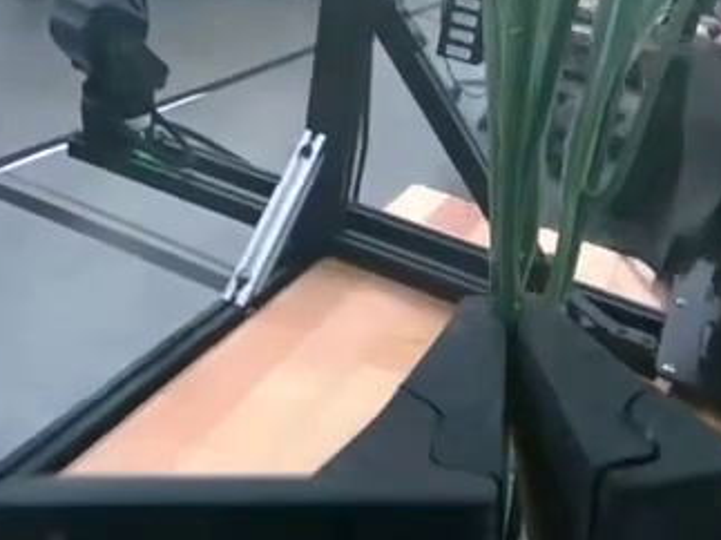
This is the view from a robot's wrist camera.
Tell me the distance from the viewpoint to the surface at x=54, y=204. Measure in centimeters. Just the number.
221.1

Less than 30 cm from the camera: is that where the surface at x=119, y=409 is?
No

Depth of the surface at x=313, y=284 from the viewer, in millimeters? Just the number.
594

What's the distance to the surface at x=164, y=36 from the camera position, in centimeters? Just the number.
361.6

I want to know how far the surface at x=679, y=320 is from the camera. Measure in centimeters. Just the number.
55.5

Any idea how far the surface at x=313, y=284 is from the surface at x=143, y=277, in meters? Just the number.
1.454

